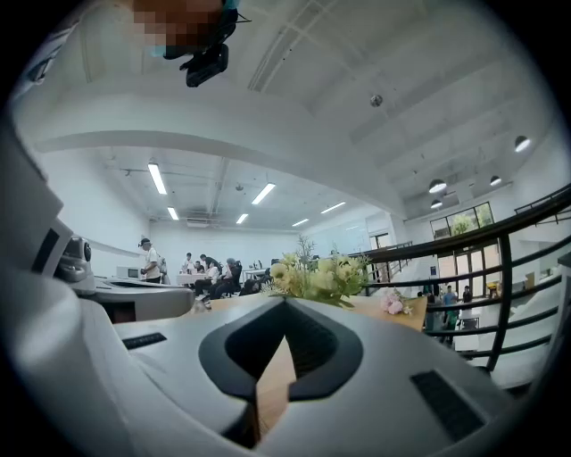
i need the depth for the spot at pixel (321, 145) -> roughly 1.868 metres
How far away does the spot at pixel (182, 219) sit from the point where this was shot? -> roughly 4.666 metres
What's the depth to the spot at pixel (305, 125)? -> roughly 1.769 metres
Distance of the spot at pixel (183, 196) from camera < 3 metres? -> no
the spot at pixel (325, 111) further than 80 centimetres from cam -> yes
